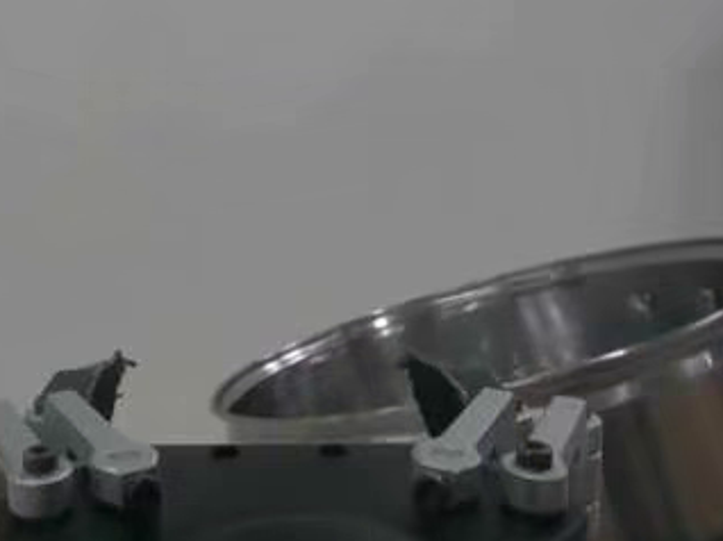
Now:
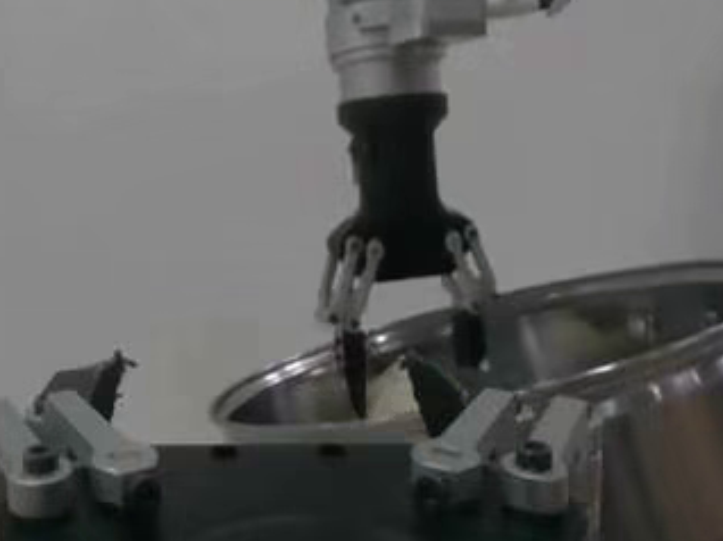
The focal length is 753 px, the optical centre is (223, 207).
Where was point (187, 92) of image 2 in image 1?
[170, 79]
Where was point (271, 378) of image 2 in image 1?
[271, 367]
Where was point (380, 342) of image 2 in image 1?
[381, 326]
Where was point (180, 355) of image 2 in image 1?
[169, 347]
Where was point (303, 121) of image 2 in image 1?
[288, 107]
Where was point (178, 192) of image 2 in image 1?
[163, 181]
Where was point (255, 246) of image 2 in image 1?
[242, 235]
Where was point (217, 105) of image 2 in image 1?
[200, 93]
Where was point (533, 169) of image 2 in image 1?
[516, 151]
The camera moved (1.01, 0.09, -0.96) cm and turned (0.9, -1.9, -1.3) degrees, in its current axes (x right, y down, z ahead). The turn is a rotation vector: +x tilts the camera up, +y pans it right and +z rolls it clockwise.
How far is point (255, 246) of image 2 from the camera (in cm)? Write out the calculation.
Same point in image 1: (242, 235)
Lens distortion: small
With the camera's turn undone = (242, 235) rotated by (-0.9, 1.9, 1.3) degrees = (266, 248)
Shift in x = 266 - 255 = 11 px
Pixels from centre = 266 - 223 = 43 px
Depth = (focal length · move right - pixels from centre · move ahead) / shift = (753 · 1.01 - 43 · (-0.96)) / 11 = (760.53 - (-41.28)) / 11 = 801.81 / 11 = 72.9 cm
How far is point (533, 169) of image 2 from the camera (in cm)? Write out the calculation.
Same point in image 1: (516, 151)
Lens distortion: small
With the camera's turn undone = (516, 151) rotated by (-0.9, 1.9, 1.3) degrees = (546, 169)
Shift in x = 546 - 533 = 13 px
Pixels from centre = 546 - 223 = 323 px
Depth = (focal length · move right - pixels from centre · move ahead) / shift = (753 · 1.01 - 323 · (-0.96)) / 13 = (760.53 - (-310.08)) / 13 = 1070.61 / 13 = 82.4 cm
